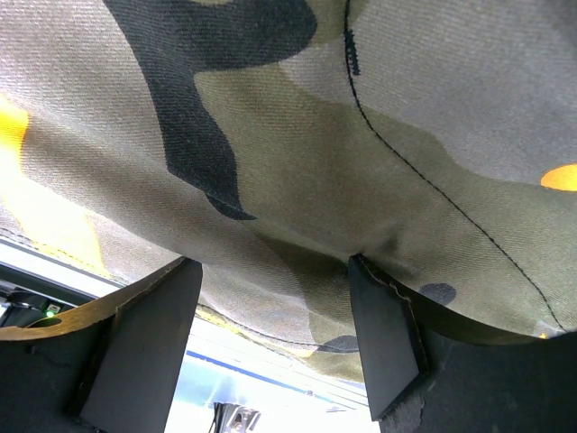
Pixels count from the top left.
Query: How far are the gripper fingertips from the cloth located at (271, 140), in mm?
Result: 71
